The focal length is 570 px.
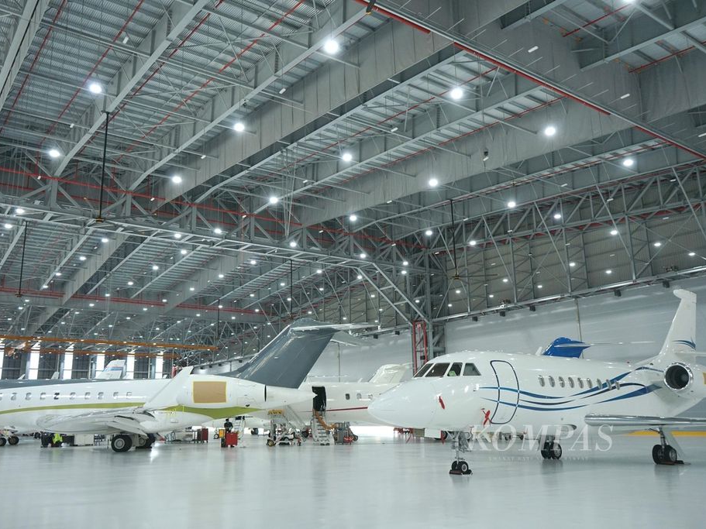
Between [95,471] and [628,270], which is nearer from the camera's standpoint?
[95,471]

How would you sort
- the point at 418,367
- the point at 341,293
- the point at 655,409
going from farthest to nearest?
the point at 341,293 > the point at 418,367 > the point at 655,409

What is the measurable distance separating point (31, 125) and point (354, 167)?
42.5ft

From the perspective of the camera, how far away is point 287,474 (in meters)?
13.3

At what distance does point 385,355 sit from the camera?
143 ft

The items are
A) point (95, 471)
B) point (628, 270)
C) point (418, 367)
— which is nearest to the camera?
point (95, 471)

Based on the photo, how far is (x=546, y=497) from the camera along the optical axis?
30.1 ft

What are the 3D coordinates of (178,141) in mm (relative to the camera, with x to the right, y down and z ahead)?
(-6753, -4770, 21918)

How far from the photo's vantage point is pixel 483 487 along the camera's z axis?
34.3 feet

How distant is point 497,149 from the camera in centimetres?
2339

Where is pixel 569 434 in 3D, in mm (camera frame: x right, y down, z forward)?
(5897, 4615, 15580)

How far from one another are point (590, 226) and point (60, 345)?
171 ft

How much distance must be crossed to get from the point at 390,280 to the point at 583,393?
20947 millimetres

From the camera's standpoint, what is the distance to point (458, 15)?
14862 millimetres

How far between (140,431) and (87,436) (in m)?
10.5

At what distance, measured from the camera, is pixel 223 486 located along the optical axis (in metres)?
11.0

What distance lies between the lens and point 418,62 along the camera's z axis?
16.5 meters

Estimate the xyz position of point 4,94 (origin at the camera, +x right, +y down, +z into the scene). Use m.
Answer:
(-10.60, -5.16, 17.12)

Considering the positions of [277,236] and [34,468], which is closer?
[34,468]

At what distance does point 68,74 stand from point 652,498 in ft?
64.3

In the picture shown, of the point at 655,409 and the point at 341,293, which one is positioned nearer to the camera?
the point at 655,409

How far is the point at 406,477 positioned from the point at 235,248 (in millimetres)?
19552

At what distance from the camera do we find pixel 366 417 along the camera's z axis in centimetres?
2989
